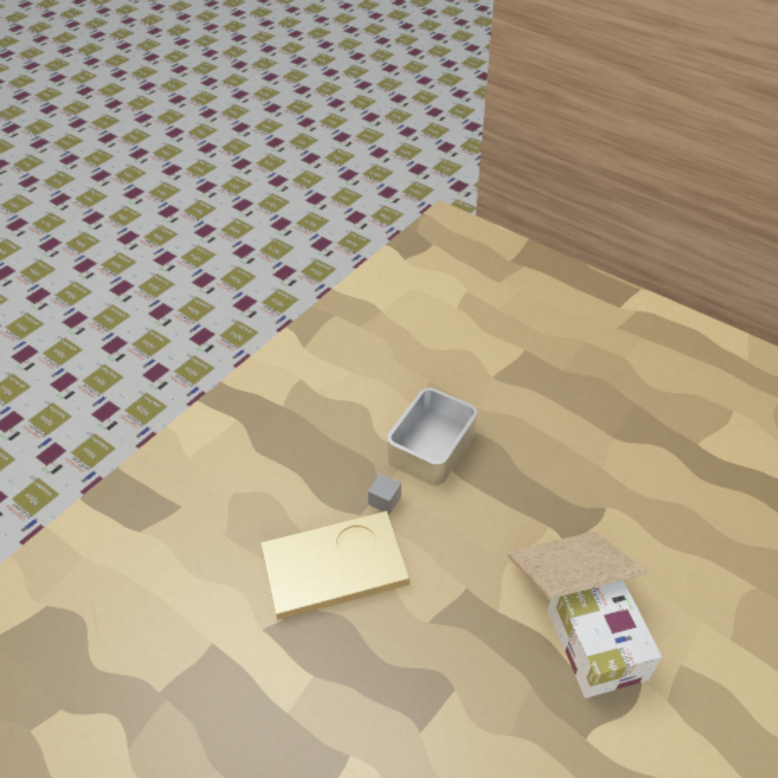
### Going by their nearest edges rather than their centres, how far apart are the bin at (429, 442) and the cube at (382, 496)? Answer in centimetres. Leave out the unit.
2.5

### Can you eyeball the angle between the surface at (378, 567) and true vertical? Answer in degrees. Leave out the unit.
90

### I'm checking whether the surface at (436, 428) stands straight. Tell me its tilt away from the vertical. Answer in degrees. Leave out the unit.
90

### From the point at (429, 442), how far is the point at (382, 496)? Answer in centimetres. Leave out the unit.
8.7

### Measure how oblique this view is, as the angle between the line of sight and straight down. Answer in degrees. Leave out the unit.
42

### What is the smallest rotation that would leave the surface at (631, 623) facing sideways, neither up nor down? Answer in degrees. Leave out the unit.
90

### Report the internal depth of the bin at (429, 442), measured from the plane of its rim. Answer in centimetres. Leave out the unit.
2.9

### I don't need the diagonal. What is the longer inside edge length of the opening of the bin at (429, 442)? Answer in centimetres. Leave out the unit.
7.1

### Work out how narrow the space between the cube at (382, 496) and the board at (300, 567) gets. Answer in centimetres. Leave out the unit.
0.4

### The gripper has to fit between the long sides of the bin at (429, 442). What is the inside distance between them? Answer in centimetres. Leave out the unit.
5.2

